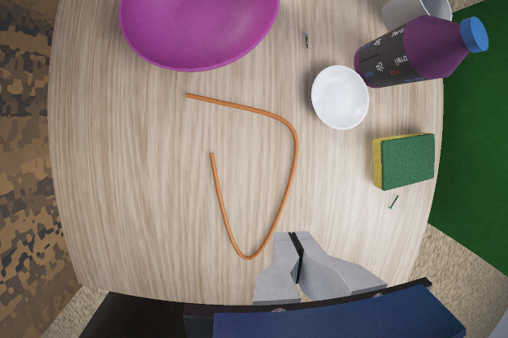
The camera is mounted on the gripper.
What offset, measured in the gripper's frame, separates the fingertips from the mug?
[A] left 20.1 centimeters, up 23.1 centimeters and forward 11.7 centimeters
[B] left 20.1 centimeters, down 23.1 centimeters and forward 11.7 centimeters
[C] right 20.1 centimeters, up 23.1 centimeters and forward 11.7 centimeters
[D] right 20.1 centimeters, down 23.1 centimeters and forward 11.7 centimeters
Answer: [C] right 20.1 centimeters, up 23.1 centimeters and forward 11.7 centimeters
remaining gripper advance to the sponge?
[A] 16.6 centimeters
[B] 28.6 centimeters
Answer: [A] 16.6 centimeters
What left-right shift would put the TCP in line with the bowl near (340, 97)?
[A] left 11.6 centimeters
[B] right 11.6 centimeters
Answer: [B] right 11.6 centimeters
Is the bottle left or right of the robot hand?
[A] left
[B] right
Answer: [B] right
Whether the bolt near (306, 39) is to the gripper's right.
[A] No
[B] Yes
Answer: [B] Yes
